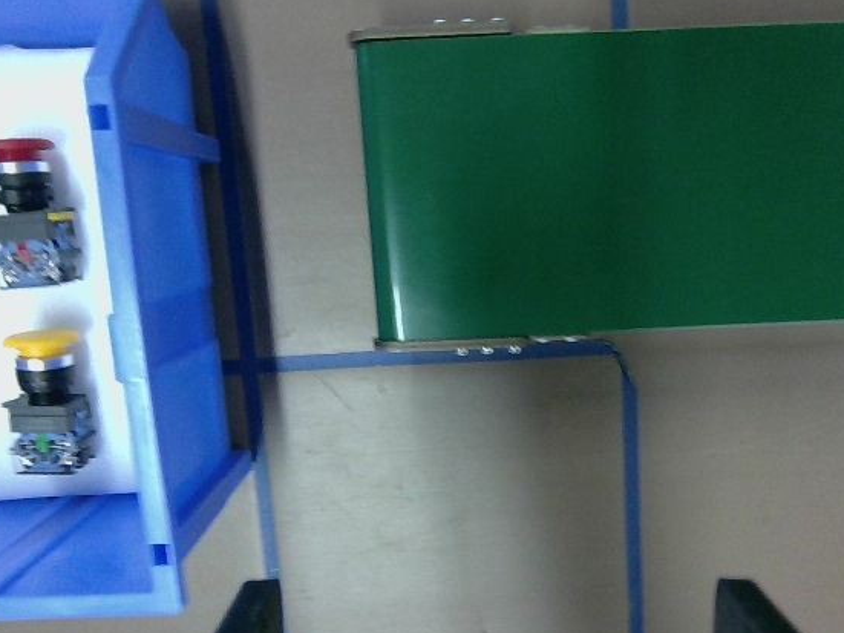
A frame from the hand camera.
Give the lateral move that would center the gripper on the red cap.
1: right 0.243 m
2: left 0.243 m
2

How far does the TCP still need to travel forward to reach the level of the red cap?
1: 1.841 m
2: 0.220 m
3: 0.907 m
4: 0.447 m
2

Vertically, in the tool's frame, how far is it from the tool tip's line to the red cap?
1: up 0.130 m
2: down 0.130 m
1

